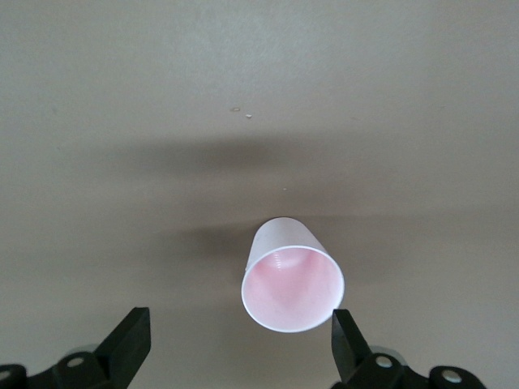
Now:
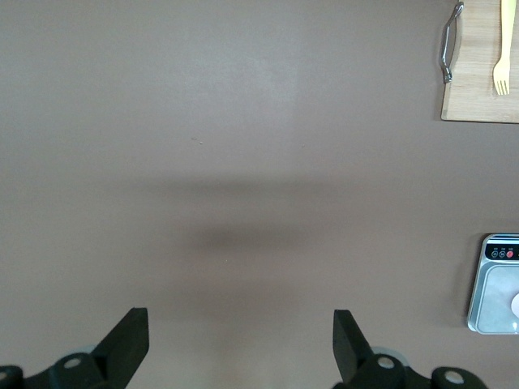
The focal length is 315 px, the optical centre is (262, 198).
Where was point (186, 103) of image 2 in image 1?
[216, 35]
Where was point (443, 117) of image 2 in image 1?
out of view
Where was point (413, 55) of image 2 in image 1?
out of view
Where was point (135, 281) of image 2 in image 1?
[150, 357]
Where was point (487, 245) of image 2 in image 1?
out of view
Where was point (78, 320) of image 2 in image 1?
out of view
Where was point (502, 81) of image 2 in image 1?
out of view
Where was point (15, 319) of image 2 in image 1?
out of view
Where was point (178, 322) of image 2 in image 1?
out of view
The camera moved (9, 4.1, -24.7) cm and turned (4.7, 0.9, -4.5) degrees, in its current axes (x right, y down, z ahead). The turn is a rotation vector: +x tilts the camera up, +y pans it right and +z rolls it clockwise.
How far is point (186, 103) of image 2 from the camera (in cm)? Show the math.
Match in image 1: (216, 35)
Lens distortion: small
Without the rotation = (216, 35) rotated by (-4.7, -0.9, 4.5) degrees = (224, 63)
Parallax in y = 63 - 103 = -40 px
Pixels from centre = 63 - 198 = -135 px
Depth = (focal length * move down - pixels from centre * move ahead) / parallax = (315 * 4.1 - (-135) * (-24.7)) / (-40) = (1291.5 - 3334.5) / (-40) = -2043 / (-40) = 51.1 cm
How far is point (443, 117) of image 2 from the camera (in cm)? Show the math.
Match in image 1: out of view, so can't triangulate
Depth ~ 52.8 cm
